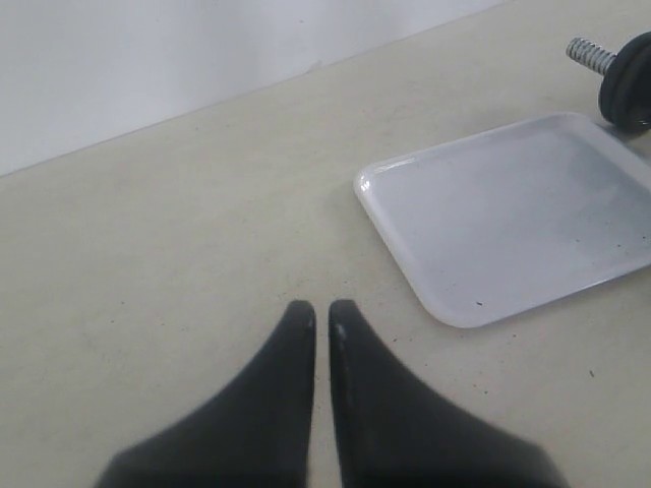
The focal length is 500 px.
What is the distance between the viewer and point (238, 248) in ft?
1.443

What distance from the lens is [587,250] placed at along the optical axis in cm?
41.6

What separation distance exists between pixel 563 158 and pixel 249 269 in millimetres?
325

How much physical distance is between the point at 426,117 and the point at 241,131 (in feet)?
0.684

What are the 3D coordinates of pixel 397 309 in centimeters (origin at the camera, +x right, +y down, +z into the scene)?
(5.7, 6.8, 38.7)

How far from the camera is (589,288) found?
0.391 m

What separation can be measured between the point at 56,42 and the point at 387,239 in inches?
14.02

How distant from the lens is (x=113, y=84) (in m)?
0.525

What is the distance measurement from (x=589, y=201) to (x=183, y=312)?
366 millimetres

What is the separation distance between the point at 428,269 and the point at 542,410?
5.10 inches

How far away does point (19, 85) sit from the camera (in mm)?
478

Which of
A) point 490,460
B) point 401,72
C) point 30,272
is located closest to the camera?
point 490,460

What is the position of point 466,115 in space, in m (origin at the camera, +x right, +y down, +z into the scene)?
(0.160, -0.119, 0.562)

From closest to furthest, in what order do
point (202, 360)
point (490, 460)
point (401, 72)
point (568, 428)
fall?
point (490, 460) → point (568, 428) → point (202, 360) → point (401, 72)

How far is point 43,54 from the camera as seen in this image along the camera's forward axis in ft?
1.548

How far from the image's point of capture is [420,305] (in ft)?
1.276

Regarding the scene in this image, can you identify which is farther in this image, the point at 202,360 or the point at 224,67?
the point at 224,67

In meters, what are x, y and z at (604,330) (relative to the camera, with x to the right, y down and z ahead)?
(0.203, 0.079, 0.366)

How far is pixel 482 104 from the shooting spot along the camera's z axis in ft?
1.889

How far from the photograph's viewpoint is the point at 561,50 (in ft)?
2.130

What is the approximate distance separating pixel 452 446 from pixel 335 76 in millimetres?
610

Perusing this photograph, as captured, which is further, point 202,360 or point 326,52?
point 326,52

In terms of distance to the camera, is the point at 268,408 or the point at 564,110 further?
the point at 564,110
